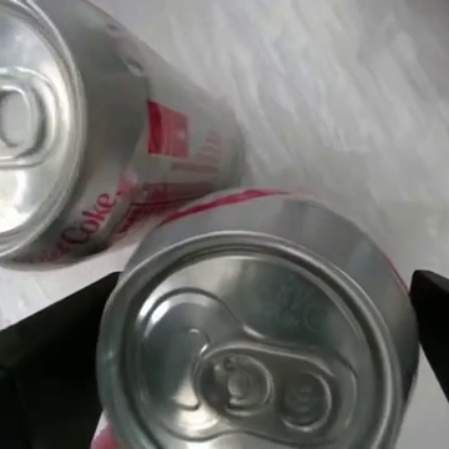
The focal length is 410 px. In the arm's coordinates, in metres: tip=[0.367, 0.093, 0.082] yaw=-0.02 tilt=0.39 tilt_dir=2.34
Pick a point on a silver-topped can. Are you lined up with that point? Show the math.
Silver-topped can: at (258, 348)
Going straight down, the gripper lands at: (273, 293)
Offset right in the image ≈ 0.004 m
Offset up in the image ≈ -0.001 m
Image right, in the arm's axes = (cos(yaw), sin(yaw)) = (cos(-0.02), sin(-0.02)) = (1.000, -0.020)
Image up, in the arm's axes = (-sin(yaw), cos(yaw)) = (0.020, 1.000)
Move = offset right × image right + offset up × image up = 0.004 × (1.000, -0.020) + (-0.001) × (0.020, 1.000) = (0.004, -0.001) m
New position = tip + move = (0.367, 0.093) + (0.004, -0.001) = (0.371, 0.092) m
Distance to move = √(0.004² + (-0.001)²) = 0.004 m
Lined up (within 0.02 m)? 0.004 < 0.02, so yes
